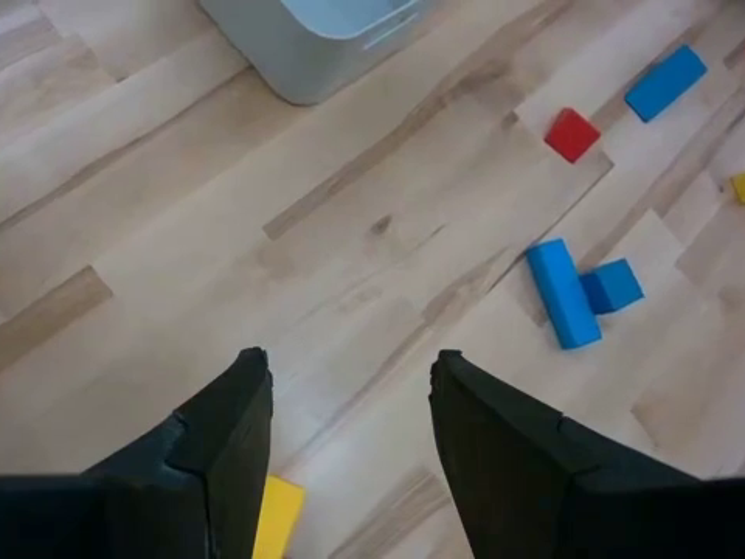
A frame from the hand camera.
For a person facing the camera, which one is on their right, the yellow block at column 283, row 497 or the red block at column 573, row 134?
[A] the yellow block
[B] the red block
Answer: [A]
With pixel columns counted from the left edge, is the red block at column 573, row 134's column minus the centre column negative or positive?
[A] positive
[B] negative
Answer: [A]
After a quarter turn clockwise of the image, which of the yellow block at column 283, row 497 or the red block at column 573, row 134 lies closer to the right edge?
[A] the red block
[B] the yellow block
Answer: [A]
